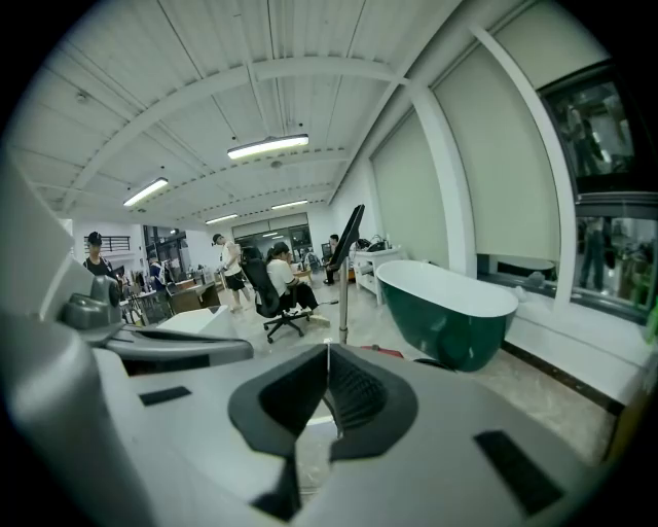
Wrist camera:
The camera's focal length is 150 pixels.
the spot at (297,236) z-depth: 15.2 ft.
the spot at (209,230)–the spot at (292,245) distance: 9.2 ft.
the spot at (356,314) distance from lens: 6.7 ft.
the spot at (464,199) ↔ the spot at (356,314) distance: 6.0 ft.
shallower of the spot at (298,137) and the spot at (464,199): The spot at (464,199).
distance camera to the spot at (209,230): 13.7 ft.
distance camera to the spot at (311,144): 7.9 ft.
